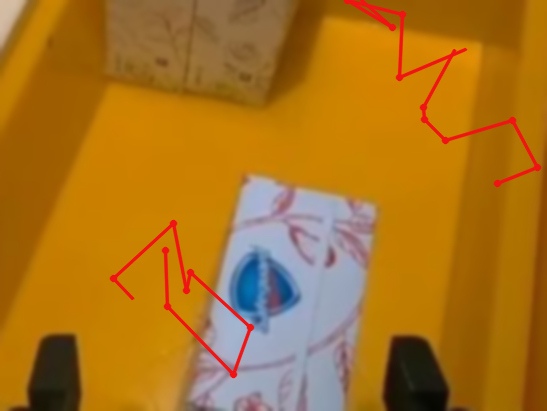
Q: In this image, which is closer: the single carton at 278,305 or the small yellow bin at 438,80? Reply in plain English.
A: The single carton is closest.
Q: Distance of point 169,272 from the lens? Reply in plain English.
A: It's about 28.7 centimeters away.
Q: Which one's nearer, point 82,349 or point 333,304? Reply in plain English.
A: It's point 333,304.
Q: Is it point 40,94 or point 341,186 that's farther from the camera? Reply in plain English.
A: Probably point 341,186.
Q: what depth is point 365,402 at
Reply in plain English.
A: Roughly 26.8 centimeters from the viewpoint.
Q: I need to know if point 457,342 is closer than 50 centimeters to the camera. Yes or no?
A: yes
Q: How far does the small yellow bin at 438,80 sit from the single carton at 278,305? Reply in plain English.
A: The distance is about 19.4 centimeters.
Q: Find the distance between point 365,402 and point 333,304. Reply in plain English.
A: ~10.4 centimeters
